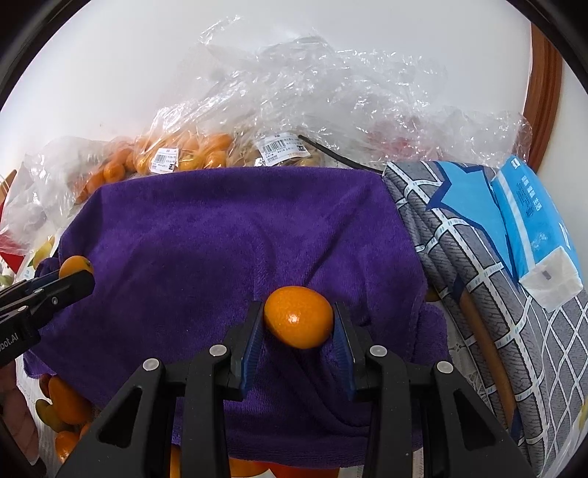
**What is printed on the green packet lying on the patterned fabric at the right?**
The packet is blue and white, not green; its print isn't readable.

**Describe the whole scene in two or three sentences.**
A black two-fingered gripper is positioned around a round orange fruit over a dark purple cloth. Behind the cloth are clear plastic bags holding more orange fruit, and to the right is a grey patterned fabric with a blue and white packet on it. Another black gripper reaches in from the left, near a second orange fruit, and more fruit lies along the bottom.

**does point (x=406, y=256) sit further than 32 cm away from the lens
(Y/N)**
N.

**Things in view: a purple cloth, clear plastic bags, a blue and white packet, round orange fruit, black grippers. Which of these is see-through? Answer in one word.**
Bags

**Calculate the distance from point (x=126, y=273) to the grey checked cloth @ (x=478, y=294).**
Roughly 26.6 cm.

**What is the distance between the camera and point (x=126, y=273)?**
Roughly 15.6 cm.

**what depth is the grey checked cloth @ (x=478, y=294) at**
Roughly 10.6 cm.

